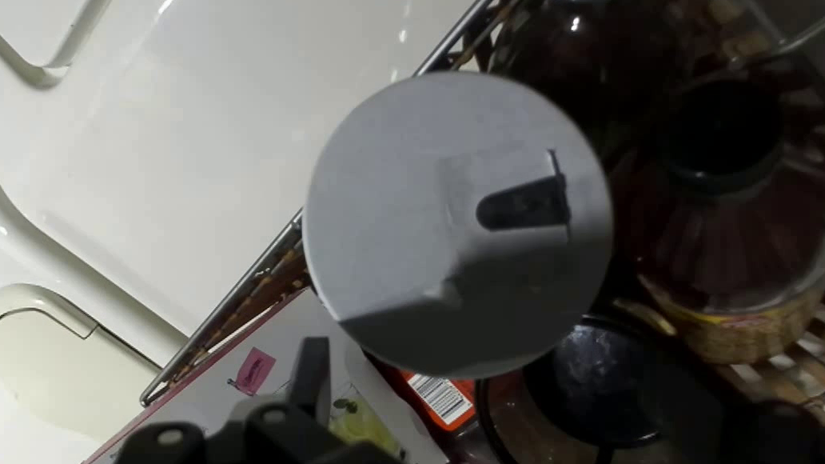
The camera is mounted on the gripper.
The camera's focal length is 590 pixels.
Reading the picture as a north-up map, is the lid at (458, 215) further north than the dark bottle at (589, 46)? no
Compared with the dark bottle at (589, 46), does the lid have more room between it and the photo's bottom edge? no
Which way should the wrist shift in the image, left or right, to go from hovering above the dark bottle at (589, 46) to hovering above the lid? left
Sweeping the dark bottle at (589, 46) away from the lid means moving it which way in the image, left or right? right
